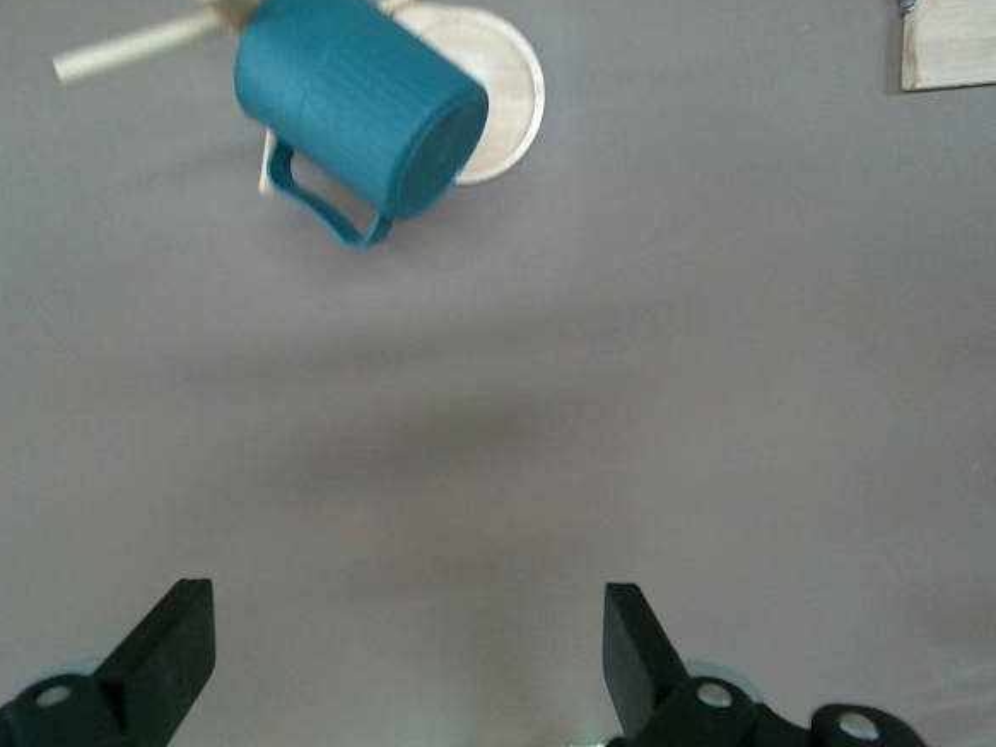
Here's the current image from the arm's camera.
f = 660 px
**The handle at pixel (281, 166): lateral and vertical shift needed to align the TCP? No need to be exact.**
0.10 metres left and 0.15 metres up should do it.

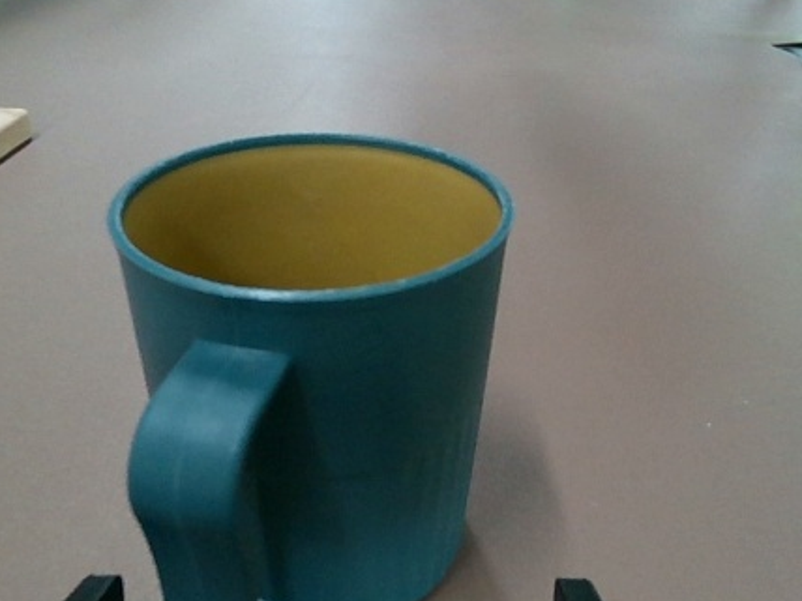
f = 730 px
**The cup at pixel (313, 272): lateral and vertical shift needed to align the TCP? No need to be exact.**
0.01 metres left and 0.07 metres up should do it.

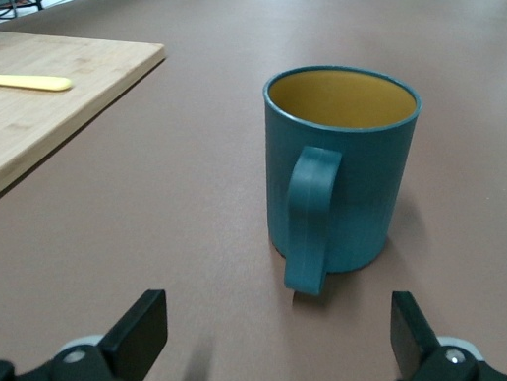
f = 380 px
**The cup at pixel (342, 228): lateral and vertical shift needed to align the TCP? No need to be exact.**
0.03 metres right and 0.02 metres up should do it.

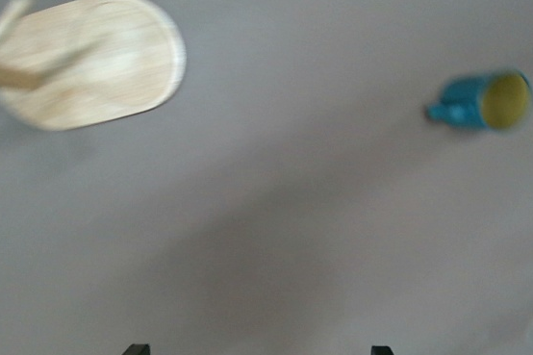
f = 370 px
**The cutting board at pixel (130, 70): lateral and vertical shift needed to align the TCP? No need to be exact.**
0.18 metres left and 0.21 metres up should do it.

